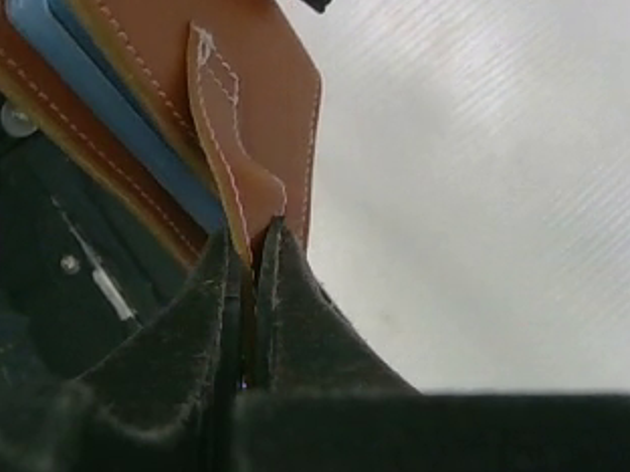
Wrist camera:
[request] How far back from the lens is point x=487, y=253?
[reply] About 42.0 cm.
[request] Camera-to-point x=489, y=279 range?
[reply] About 41.9 cm.
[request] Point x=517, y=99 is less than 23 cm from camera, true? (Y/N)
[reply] N.
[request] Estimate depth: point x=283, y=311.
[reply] About 10.2 cm.
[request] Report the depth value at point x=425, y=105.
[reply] About 43.2 cm.
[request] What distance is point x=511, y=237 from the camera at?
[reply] About 41.7 cm.
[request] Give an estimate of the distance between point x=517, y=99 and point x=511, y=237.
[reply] About 7.3 cm.
